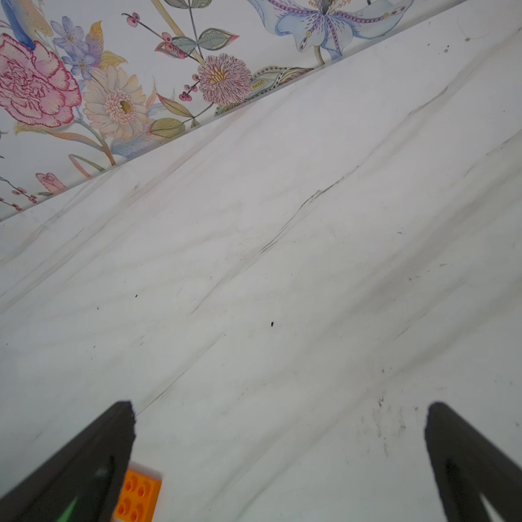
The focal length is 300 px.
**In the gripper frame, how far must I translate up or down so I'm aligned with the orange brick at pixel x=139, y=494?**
0.201 m down.

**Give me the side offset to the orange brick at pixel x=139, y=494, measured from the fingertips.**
0.122 m to the left.

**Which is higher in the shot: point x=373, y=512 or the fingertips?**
The fingertips.

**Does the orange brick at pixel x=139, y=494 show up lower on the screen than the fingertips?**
Yes.

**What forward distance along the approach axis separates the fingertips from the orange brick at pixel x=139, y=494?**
0.081 m.

